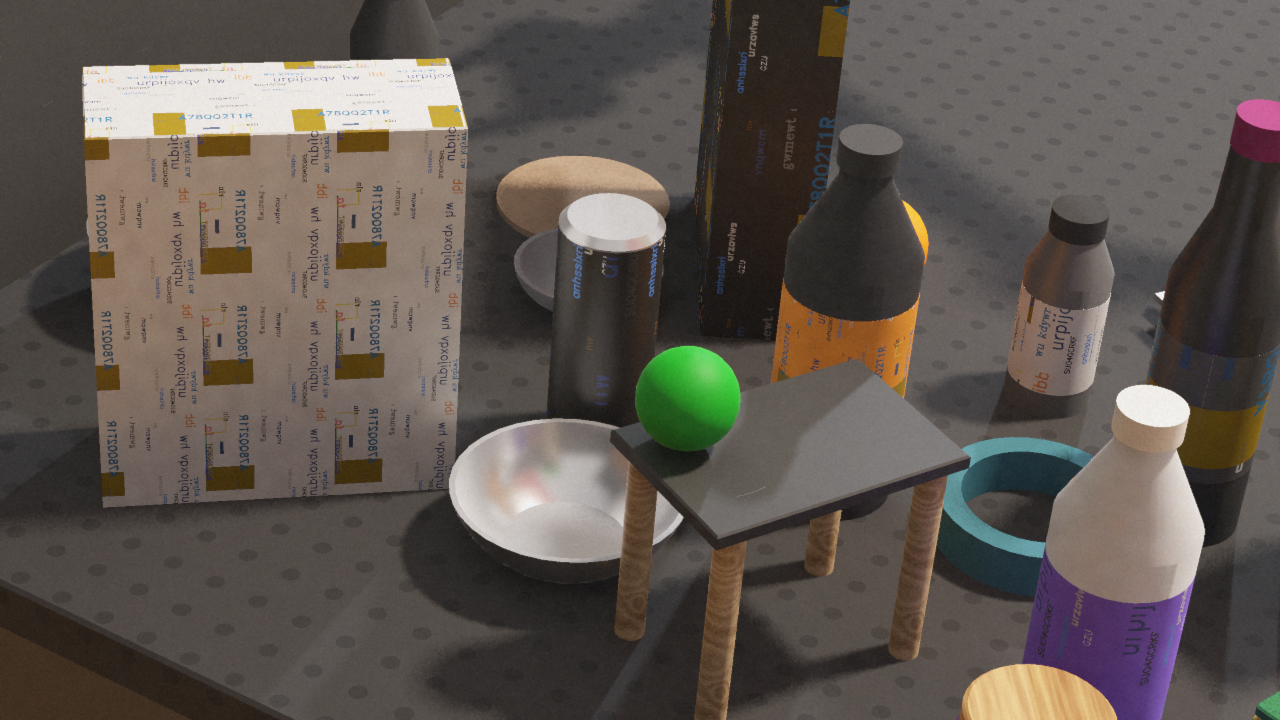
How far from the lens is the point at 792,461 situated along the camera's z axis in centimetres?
117.5

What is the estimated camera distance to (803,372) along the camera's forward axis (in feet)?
4.239

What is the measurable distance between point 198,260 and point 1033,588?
16.95 inches

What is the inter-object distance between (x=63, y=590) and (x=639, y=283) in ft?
1.023

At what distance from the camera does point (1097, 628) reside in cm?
111.7

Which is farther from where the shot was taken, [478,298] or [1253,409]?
[478,298]

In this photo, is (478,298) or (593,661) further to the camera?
(478,298)

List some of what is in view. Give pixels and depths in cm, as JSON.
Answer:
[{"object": "box", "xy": [275, 277], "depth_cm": 124.4}, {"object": "bottle", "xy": [1122, 560], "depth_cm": 109.7}]

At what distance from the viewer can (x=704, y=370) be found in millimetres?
1151

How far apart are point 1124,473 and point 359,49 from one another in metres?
0.581

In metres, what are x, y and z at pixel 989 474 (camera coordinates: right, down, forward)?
(0.179, 0.059, 1.356)

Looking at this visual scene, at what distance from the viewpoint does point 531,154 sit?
1.622m

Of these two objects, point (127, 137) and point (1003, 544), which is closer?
point (127, 137)

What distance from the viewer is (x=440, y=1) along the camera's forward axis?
1764mm

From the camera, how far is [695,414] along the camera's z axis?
3.762ft

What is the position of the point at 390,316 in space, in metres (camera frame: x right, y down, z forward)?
(-0.119, -0.021, 1.268)

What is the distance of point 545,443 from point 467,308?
16.9cm

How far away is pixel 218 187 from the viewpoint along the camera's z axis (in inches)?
47.69
